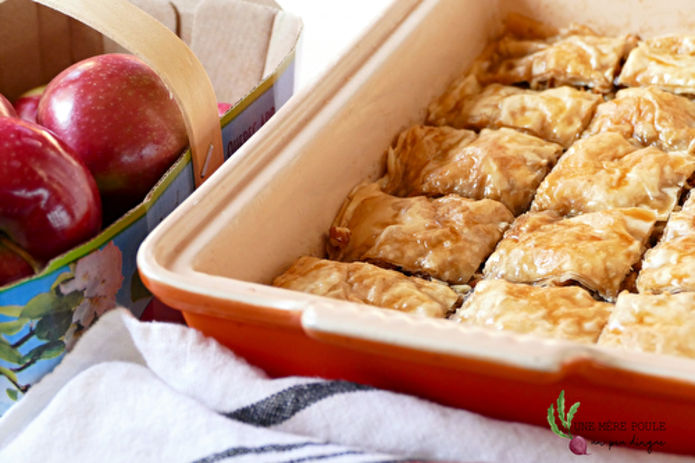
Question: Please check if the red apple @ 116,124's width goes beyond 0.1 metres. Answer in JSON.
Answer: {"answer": false}

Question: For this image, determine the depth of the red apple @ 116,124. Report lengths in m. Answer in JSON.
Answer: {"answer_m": 0.53}

